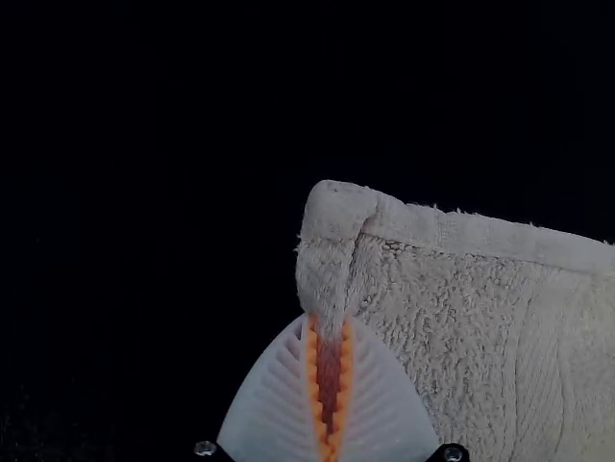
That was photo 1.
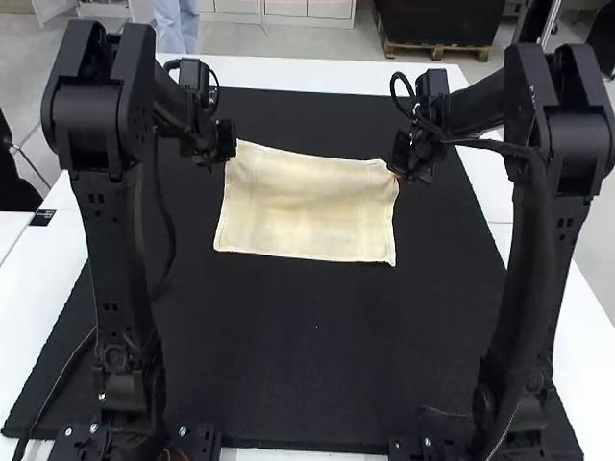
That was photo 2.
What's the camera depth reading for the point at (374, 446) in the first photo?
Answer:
Roughly 9.2 cm
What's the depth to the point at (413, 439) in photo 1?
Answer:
Roughly 9.3 cm
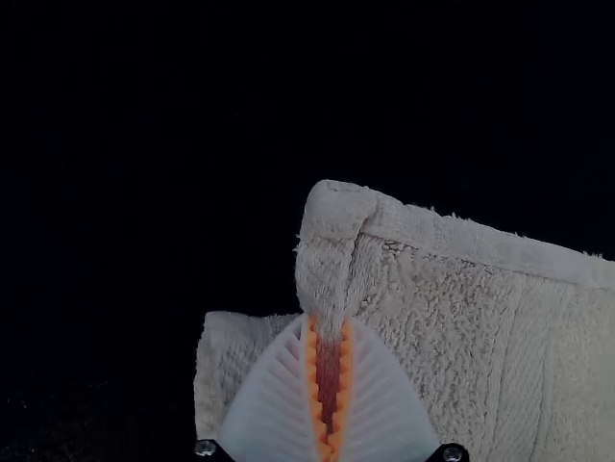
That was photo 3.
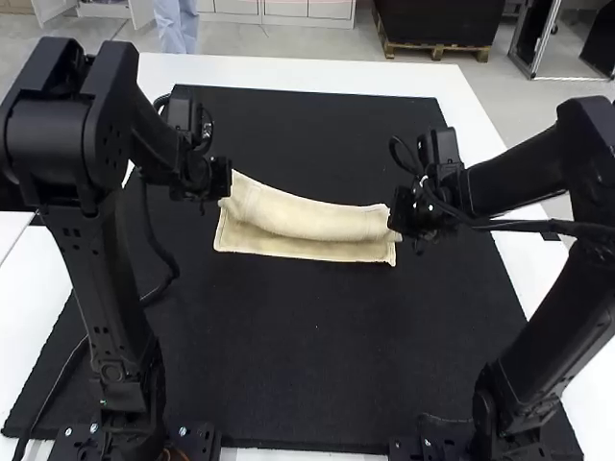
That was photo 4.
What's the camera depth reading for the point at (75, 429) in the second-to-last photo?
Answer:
Roughly 16.1 cm
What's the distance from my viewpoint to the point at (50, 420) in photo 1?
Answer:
Roughly 16.6 cm
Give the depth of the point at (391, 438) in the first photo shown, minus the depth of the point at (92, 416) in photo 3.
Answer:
-7.2 cm
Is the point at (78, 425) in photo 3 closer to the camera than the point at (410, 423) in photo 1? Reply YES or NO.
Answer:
NO
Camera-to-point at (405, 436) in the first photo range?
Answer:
Roughly 9.3 cm
